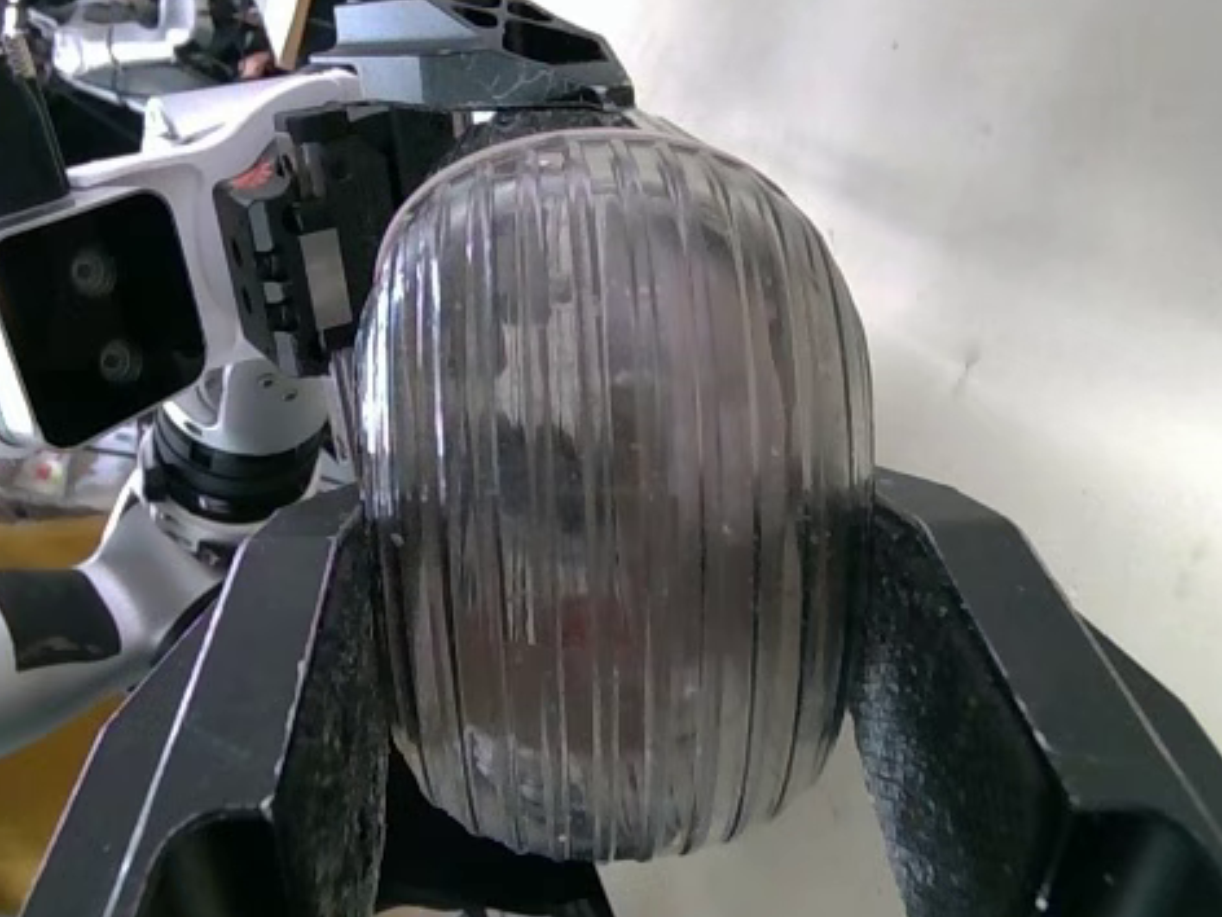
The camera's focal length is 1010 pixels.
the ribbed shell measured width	4.2 centimeters.
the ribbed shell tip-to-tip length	6.4 centimeters.
